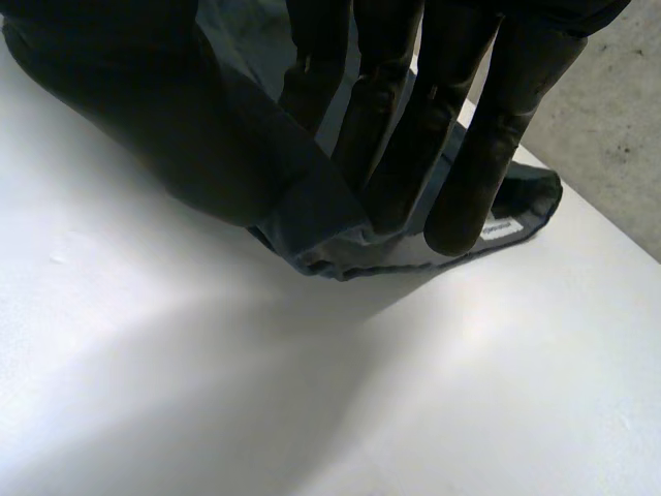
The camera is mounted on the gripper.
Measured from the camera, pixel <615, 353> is 36.1 cm away.
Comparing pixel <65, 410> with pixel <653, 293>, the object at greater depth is pixel <653, 293>.
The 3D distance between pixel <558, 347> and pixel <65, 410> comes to 35.2 cm.
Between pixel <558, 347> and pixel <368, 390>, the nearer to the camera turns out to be pixel <368, 390>.
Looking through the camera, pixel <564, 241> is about 44.5 cm away.
